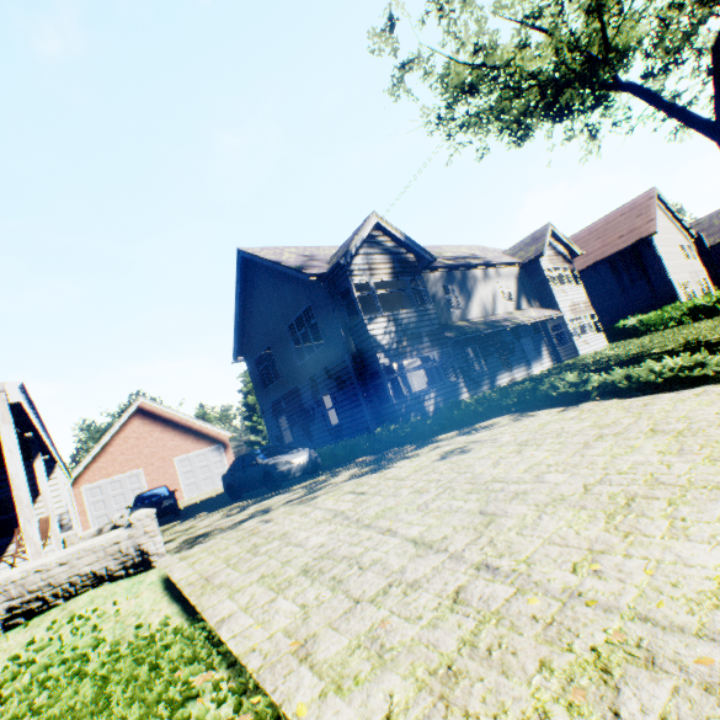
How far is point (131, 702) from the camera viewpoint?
3265 millimetres

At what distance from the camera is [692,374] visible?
28.2ft

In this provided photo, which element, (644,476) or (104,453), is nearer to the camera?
(644,476)

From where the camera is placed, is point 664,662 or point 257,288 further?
point 257,288

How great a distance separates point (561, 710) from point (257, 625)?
2.78 m

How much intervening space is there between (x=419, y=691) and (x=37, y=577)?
700 cm

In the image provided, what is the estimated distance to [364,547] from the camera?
4.93 meters

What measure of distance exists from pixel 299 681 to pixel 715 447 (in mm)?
5511

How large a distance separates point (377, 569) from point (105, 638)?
11.3ft

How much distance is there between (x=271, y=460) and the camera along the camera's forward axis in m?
13.6

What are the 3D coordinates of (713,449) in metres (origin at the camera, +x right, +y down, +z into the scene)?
(4.40, 1.13, 4.89)

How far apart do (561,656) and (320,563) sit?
121 inches

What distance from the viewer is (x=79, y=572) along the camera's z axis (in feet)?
21.6

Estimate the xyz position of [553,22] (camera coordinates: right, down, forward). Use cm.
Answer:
(773, -1348, 1628)

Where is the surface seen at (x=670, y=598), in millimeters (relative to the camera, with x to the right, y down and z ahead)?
(2091, 1613, 2613)

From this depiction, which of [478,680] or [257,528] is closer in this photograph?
[478,680]

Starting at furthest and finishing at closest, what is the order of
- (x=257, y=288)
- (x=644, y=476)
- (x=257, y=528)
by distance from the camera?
(x=257, y=288)
(x=257, y=528)
(x=644, y=476)

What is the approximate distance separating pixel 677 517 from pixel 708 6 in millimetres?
24643

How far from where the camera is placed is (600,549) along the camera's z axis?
3.42m

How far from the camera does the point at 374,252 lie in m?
16.9

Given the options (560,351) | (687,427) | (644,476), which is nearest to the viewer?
(644,476)

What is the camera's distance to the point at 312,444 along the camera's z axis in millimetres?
19401

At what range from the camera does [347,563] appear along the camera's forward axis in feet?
15.1
